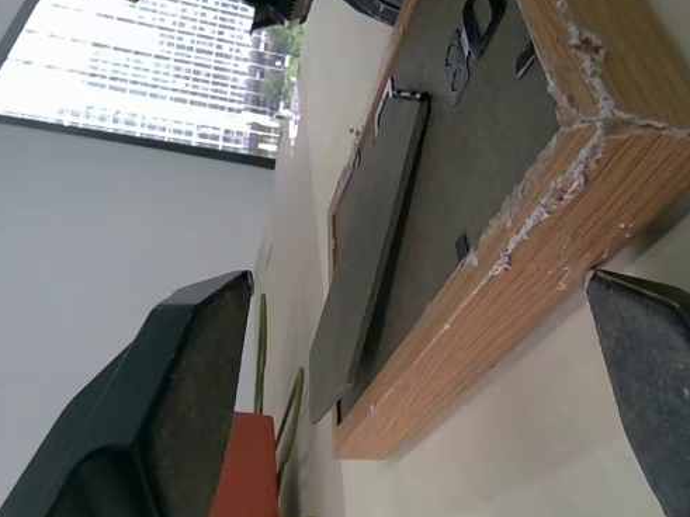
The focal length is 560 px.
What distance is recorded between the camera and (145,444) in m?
0.062

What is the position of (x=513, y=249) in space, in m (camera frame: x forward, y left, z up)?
(0.094, -0.029, 0.002)

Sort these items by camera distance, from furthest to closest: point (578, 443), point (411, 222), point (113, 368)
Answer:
1. point (411, 222)
2. point (578, 443)
3. point (113, 368)

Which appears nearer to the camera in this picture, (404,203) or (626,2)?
(626,2)

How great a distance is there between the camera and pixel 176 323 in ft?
0.249

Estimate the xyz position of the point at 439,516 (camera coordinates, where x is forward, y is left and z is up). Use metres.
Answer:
(0.157, -0.027, -0.074)

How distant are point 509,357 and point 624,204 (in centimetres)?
5.2

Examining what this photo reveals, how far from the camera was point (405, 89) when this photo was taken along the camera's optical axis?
185 mm

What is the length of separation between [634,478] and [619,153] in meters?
0.054

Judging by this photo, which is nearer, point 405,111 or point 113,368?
point 113,368

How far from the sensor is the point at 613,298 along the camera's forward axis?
0.089m

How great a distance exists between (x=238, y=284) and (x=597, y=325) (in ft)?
0.209

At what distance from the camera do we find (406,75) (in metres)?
0.189

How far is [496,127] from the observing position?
0.104 m

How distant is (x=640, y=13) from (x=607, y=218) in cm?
3.8

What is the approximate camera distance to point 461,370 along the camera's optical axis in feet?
0.442

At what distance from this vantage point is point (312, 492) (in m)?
0.296

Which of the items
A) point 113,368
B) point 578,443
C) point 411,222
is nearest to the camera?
point 113,368

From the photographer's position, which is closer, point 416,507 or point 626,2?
point 626,2

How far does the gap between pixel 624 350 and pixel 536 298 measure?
0.025 m

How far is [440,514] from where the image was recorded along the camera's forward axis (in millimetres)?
156

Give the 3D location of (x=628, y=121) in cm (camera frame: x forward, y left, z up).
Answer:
(7.6, -4.0, 1.9)
